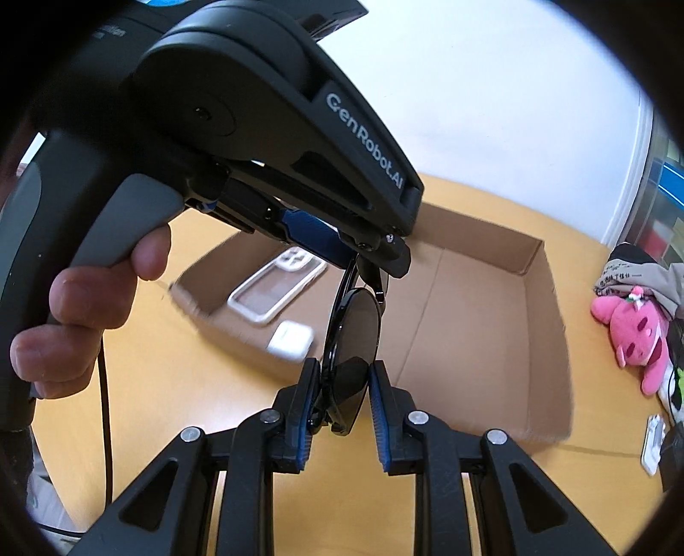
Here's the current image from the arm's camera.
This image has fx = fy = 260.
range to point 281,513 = 180mm
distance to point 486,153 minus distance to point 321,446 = 455mm
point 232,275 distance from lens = 358mm
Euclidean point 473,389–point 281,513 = 250mm
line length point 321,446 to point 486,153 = 926mm
